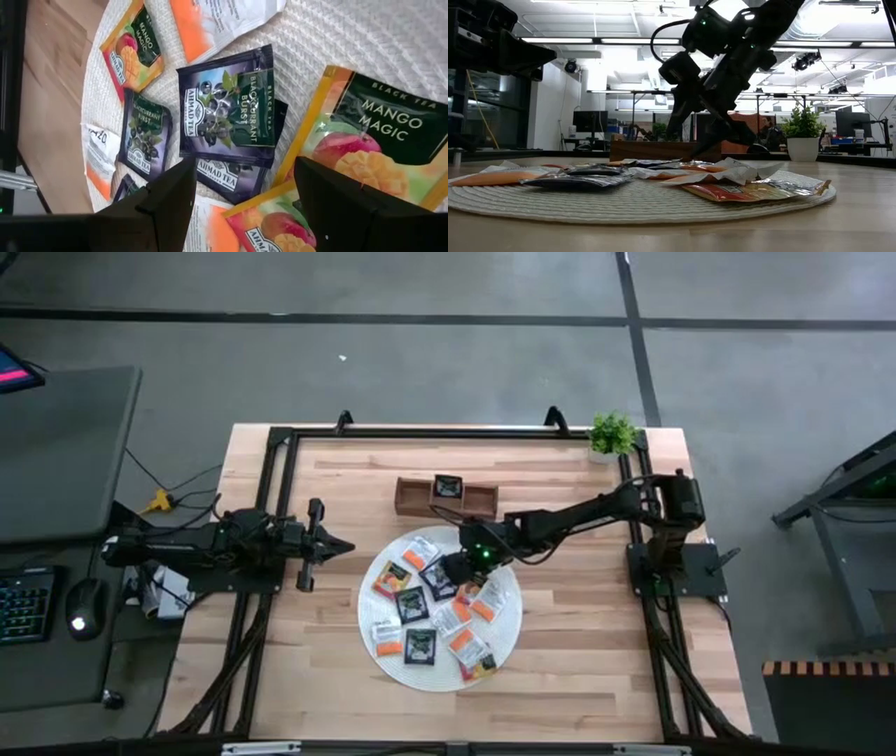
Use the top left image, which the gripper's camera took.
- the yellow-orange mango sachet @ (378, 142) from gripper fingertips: 58 mm.
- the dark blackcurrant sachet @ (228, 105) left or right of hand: Left.
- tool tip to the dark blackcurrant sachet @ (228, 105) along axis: 44 mm.
